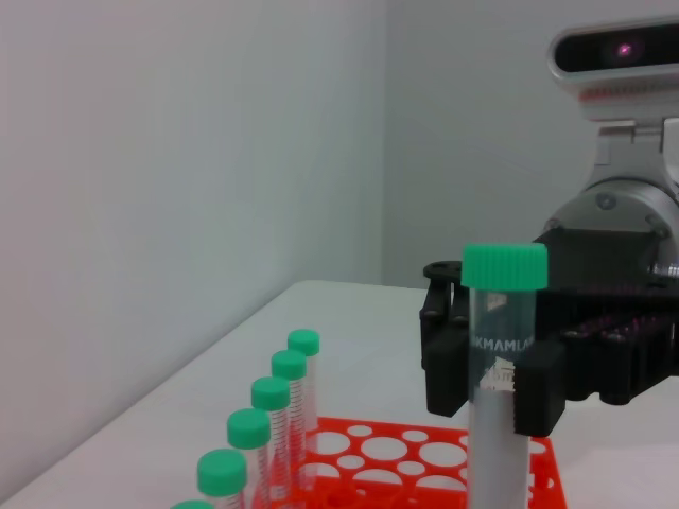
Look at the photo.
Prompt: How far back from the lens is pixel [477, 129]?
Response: 115.6 cm

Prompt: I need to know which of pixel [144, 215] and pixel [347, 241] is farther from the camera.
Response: pixel [347, 241]

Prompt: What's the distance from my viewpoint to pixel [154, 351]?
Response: 63.5 cm

